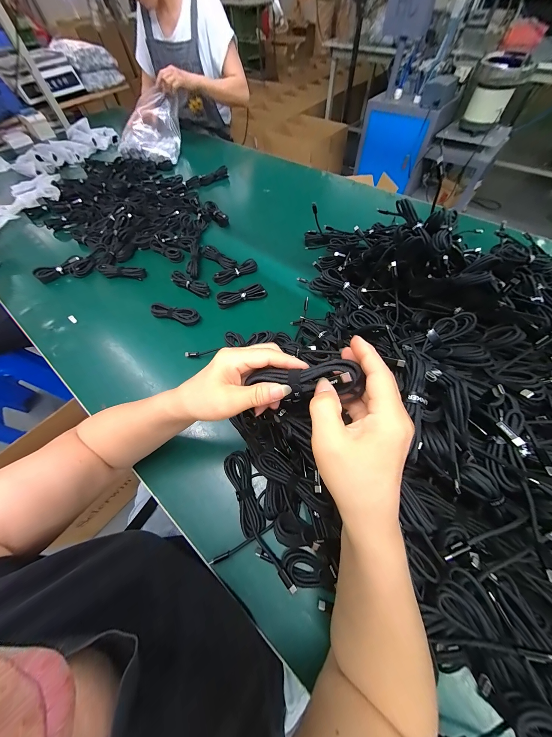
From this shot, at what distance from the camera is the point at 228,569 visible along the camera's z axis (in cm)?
30.0

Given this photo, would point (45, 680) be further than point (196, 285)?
No

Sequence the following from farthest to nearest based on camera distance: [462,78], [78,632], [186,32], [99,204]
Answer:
1. [462,78]
2. [186,32]
3. [99,204]
4. [78,632]

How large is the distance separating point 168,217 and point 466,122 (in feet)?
6.638

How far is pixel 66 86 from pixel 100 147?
0.562m

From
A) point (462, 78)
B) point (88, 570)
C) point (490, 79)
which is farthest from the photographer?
point (462, 78)

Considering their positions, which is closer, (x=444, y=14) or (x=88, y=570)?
(x=88, y=570)

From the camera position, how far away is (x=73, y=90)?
1.178 m

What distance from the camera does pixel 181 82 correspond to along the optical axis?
87.1 cm

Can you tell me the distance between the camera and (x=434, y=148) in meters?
1.594

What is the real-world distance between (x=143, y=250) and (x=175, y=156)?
22.77 inches

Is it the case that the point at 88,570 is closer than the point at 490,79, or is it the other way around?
the point at 88,570

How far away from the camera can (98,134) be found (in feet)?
3.350

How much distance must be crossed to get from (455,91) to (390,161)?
1.471ft

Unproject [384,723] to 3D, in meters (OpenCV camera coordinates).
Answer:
(0.082, 0.270, 0.177)

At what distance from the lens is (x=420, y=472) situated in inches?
11.29

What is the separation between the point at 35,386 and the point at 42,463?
1416mm

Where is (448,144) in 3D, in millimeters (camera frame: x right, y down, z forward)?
(1151, -1500, 1552)

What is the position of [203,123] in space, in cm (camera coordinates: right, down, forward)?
(-33.8, -113.9, 108.1)

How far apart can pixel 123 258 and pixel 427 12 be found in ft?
7.078

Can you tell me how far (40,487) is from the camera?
22.6 cm

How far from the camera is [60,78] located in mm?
1128

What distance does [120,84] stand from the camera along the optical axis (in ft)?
4.105
